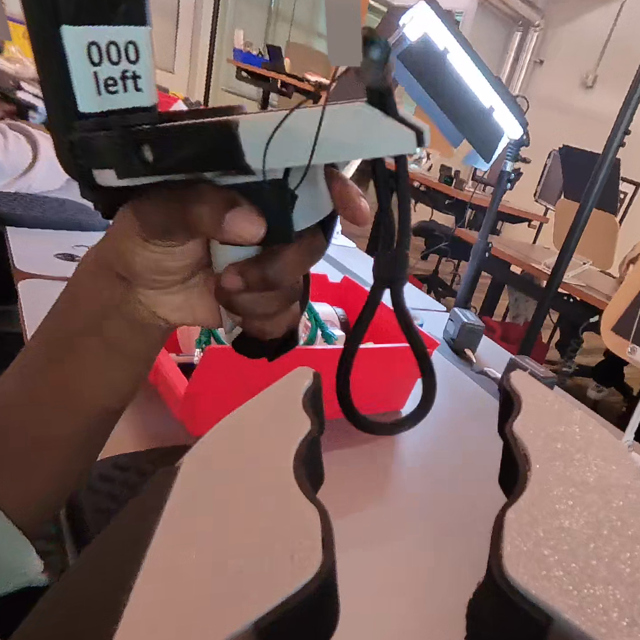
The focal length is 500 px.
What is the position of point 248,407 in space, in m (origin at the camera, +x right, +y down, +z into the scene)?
(-0.014, 0.020, 0.111)

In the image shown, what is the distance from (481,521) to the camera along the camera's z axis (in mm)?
445

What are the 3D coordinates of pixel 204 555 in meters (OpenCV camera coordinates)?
(-0.017, 0.036, 0.074)

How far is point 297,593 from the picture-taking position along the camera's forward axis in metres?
0.066

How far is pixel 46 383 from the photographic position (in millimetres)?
325

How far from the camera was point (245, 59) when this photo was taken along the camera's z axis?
4.990m

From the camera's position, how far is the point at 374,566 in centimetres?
37.0

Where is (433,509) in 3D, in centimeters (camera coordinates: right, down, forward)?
(11.2, 18.7, 45.0)

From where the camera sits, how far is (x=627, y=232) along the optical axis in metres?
4.595

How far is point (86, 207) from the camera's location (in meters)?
0.999

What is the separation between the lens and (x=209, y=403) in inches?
18.27

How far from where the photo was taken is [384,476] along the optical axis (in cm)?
48.3
